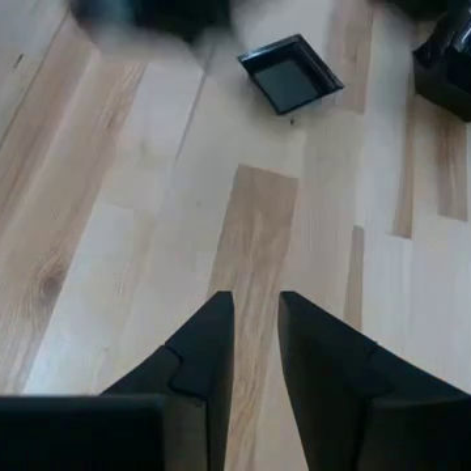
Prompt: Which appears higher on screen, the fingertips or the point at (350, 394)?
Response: The fingertips are higher in the photo.

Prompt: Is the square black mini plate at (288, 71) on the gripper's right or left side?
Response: Right, as far as I can tell.

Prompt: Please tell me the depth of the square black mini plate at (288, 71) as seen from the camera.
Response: I'd say 34.2 cm.

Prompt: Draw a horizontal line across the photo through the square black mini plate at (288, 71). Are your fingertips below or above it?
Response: In the photo, the fingertips are below the square black mini plate at (288, 71).

